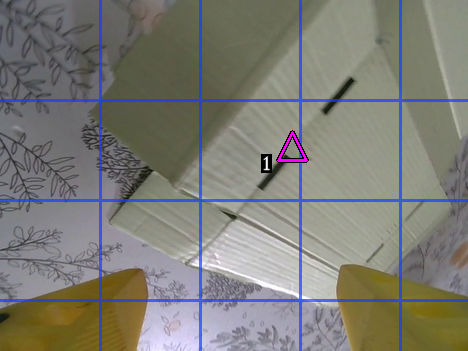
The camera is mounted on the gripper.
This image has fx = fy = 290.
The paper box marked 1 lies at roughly 12.9 centimeters from the camera.
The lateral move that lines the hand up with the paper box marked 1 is 2.3 centimeters right.
